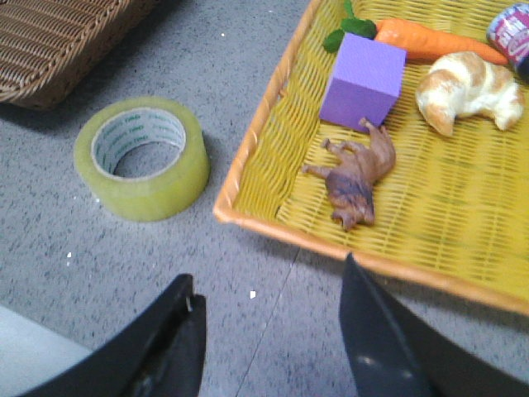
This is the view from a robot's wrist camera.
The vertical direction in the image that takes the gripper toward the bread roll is up.
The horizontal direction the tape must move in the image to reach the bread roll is right.
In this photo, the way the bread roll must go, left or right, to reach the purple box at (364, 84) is left.
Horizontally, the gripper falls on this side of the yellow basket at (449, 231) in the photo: left
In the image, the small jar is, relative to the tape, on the right.
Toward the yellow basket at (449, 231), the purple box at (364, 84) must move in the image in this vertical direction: down.
